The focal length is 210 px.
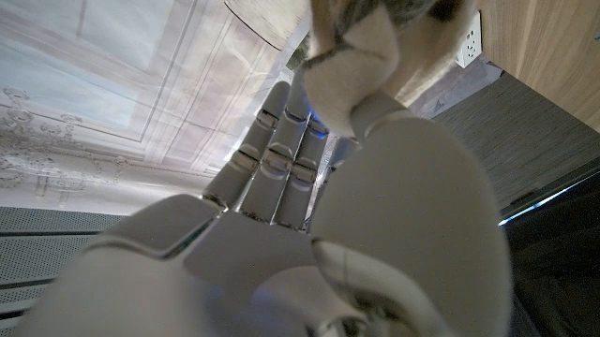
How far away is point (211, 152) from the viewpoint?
49.1 centimetres

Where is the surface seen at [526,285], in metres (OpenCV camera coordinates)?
(0.991, 0.454, 0.930)

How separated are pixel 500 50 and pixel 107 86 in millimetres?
760

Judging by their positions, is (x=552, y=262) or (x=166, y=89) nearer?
(x=166, y=89)

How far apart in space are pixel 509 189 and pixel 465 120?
0.496 meters

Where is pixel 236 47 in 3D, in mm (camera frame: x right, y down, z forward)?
(-113, -201, 352)

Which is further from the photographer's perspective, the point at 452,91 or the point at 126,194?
the point at 452,91

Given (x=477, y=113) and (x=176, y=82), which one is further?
(x=477, y=113)

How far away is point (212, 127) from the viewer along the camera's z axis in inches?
17.34

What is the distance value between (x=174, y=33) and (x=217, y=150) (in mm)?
231

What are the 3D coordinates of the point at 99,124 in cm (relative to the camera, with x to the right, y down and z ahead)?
(-35.6, -8.2, 36.4)

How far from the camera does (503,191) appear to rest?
50.25 inches

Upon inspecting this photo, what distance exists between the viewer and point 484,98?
1.411m

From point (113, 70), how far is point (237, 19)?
0.200 metres

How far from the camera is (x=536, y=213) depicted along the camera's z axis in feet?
3.566

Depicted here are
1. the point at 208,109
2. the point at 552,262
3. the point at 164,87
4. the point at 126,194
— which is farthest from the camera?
the point at 552,262

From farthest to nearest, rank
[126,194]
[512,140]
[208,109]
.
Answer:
[512,140] > [126,194] > [208,109]

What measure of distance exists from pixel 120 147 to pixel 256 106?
0.274 m

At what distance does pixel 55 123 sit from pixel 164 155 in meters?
0.159

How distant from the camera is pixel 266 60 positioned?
387 millimetres

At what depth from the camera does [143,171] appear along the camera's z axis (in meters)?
0.458

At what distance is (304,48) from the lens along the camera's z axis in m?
0.397

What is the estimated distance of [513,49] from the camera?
1.392 ft
